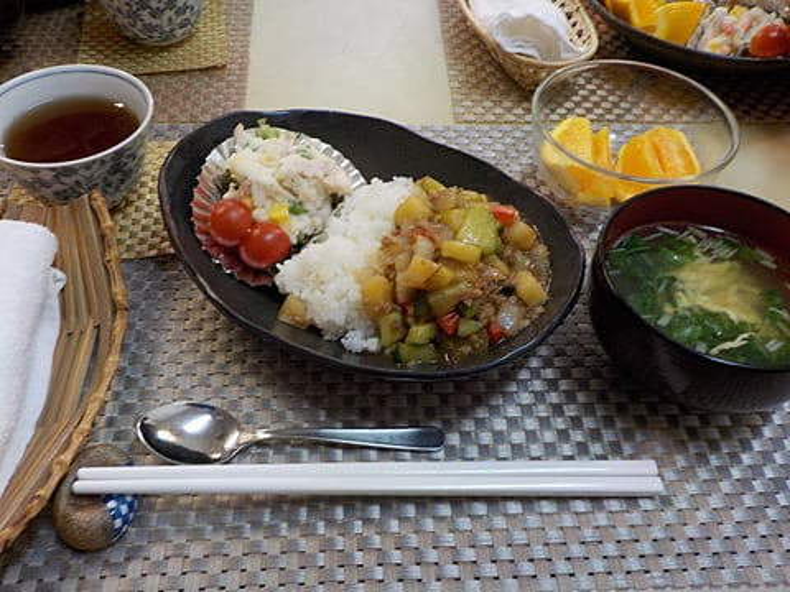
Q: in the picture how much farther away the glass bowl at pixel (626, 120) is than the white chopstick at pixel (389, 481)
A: about 18.8 centimeters
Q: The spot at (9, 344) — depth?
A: about 44.2 centimeters
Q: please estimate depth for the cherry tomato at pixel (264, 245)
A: about 50.6 centimeters
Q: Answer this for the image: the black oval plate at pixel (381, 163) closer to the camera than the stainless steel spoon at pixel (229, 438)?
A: no
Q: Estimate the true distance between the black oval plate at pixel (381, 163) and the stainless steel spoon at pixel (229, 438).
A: about 17.9 centimeters
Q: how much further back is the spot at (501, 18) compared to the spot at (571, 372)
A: about 13.6 centimeters
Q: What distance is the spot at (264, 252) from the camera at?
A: about 50.6 centimeters
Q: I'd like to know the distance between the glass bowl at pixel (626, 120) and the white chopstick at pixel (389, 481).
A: about 28.7 centimeters
